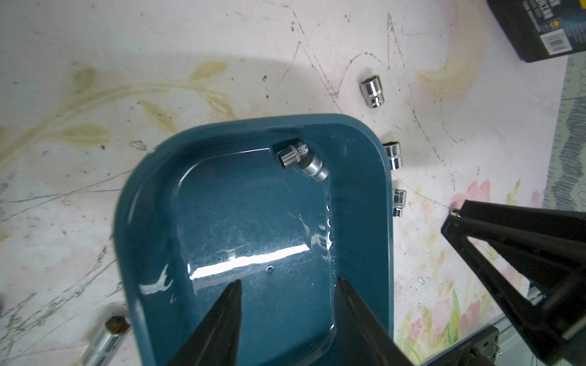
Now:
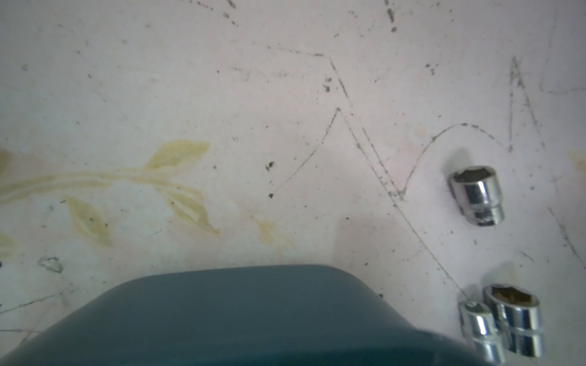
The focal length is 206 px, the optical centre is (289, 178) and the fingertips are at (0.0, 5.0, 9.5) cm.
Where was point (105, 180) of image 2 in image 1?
[164, 88]
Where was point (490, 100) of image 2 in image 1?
[378, 38]
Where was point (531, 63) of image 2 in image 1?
[397, 17]
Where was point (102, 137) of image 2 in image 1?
[158, 59]
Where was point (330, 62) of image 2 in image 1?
[293, 11]
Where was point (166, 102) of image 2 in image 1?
[197, 35]
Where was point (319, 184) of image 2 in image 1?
[293, 89]
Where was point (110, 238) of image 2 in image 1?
[174, 127]
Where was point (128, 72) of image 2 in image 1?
[169, 13]
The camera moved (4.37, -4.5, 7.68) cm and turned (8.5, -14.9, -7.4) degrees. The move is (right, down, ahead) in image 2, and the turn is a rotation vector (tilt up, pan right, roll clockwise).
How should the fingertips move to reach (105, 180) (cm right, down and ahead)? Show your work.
Same point in image 1: (164, 88)
Lens distortion: small
With the camera's turn undone = (164, 88) rotated by (-8.5, 14.9, 7.4) degrees = (241, 120)
Shift in x = 241 - 105 = 136 px
Pixels from centre = 241 - 289 = -48 px
Depth = (focal length · move right - pixels from centre · move ahead) / shift = (206 · 4.37 - (-48) · 7.68) / 136 = (900.22 - (-368.64)) / 136 = 1268.86 / 136 = 9.3 cm
Right of the camera = (x - centre x) · depth / focal length = (105 - 289) · 9.3 / 206 = -8.3 cm
Down from the camera = (y - centre y) · depth / focal length = (180 - 178) · 9.3 / 206 = 0.1 cm
Offset = (right, down, depth) - fingertips = (-8.3, 0.1, 9.3) - (0.0, 5.0, 9.5) = (-8.3, -4.9, -0.2) cm
Is that point where the fingertips would close? no
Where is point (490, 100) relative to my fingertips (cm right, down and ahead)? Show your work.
Same point in image 1: (378, 38)
Lens distortion: small
With the camera's turn undone = (378, 38) rotated by (-8.5, 14.9, 7.4) degrees = (457, 77)
Shift in x = 457 - 490 = -33 px
Pixels from centre = 457 - 289 = 168 px
Depth = (focal length · move right - pixels from centre · move ahead) / shift = (206 · 4.37 - 168 · 7.68) / (-33) = (900.22 - 1290.24) / (-33) = -390.02 / (-33) = 11.8 cm
Right of the camera ≈ 11.6 cm
Down from the camera ≈ -4.2 cm
Offset = (right, down, depth) - fingertips = (11.6, -4.2, 11.8) - (0.0, 5.0, 9.5) = (11.6, -9.2, 2.3) cm
Is that point where the fingertips would close? no
